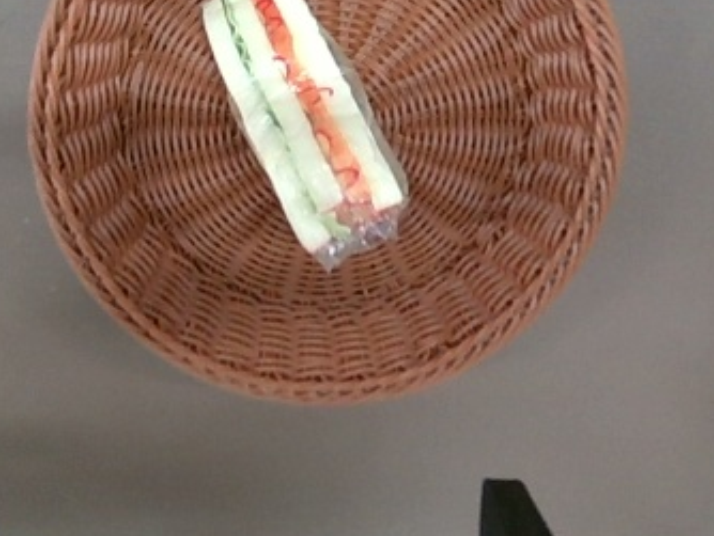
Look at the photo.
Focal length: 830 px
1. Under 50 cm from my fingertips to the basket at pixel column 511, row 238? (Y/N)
Y
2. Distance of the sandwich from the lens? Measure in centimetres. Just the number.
36.0
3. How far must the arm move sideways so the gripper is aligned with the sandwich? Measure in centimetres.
1.4 to the right
